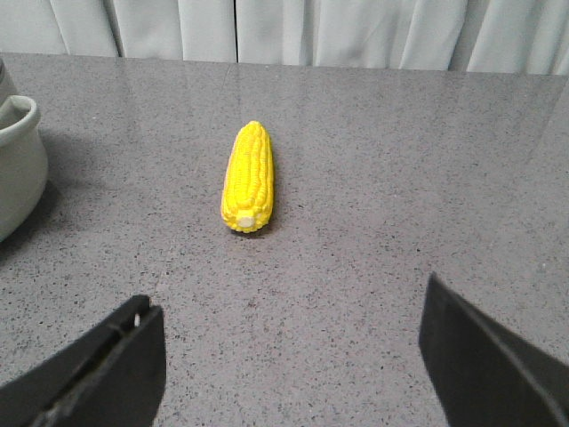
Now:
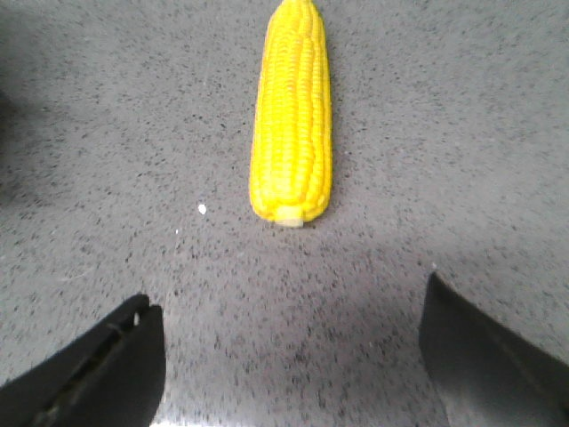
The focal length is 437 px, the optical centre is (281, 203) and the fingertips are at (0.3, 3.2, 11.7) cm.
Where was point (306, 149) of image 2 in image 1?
[255, 179]
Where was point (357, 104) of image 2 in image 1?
[292, 180]
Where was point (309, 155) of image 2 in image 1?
[257, 182]
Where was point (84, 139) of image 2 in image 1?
[114, 197]
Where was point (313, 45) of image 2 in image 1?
[261, 141]
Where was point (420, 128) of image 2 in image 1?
[332, 190]
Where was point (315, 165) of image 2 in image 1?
[261, 187]
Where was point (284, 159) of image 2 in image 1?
[241, 183]
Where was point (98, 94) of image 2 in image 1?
[125, 176]
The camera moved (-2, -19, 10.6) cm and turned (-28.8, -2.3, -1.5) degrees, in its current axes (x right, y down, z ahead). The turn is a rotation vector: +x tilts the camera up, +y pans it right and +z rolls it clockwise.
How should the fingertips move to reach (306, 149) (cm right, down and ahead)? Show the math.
Match in image 1: (255, 179)
Lens distortion: small
Corrected for the turn = (255, 179) rotated by (28.8, 2.3, 1.5) degrees = (274, -70)
Disparity in y = -70 - 149 = -219 px
Pixels from centre = -70 - 203 = -273 px
Depth = (focal length · move down - pixels from centre · move ahead) / disparity = (437 · (-19) - (-273) · 10.6) / (-219) = (-8303 - (-2893.8)) / (-219) = -5409.2 / (-219) = 24.7 cm
Right of the camera = (x - centre x) · depth / focal length = (306 - 281) · 24.7 / 437 = 1.4 cm
Down from the camera = (y - centre y) · depth / focal length = (149 - 203) · 24.7 / 437 = -3.1 cm
From the fingertips = (right, down, depth) - fingertips = (1.4, -3.1, 24.7) - (0.3, 3.2, 11.7) = (1.1, -6.3, 13.0) cm
Would closing now pinch that exact spot? no
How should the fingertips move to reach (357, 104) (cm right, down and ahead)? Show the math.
Match in image 1: (292, 180)
Lens distortion: small
Corrected for the turn = (292, 180) rotated by (28.8, 2.3, 1.5) degrees = (317, -68)
Disparity in y = -68 - 104 = -172 px
Pixels from centre = -68 - 203 = -271 px
Depth = (focal length · move down - pixels from centre · move ahead) / disparity = (437 · (-19) - (-271) · 10.6) / (-172) = (-8303 - (-2872.6)) / (-172) = -5430.4 / (-172) = 31.6 cm
Right of the camera = (x - centre x) · depth / focal length = (357 - 281) · 31.6 / 437 = 5.5 cm
Down from the camera = (y - centre y) · depth / focal length = (104 - 203) · 31.6 / 437 = -7.2 cm
From the fingertips = (right, down, depth) - fingertips = (5.5, -7.2, 31.6) - (0.3, 3.2, 11.7) = (5.2, -10.4, 19.9) cm
Would closing now pinch that exact spot? no
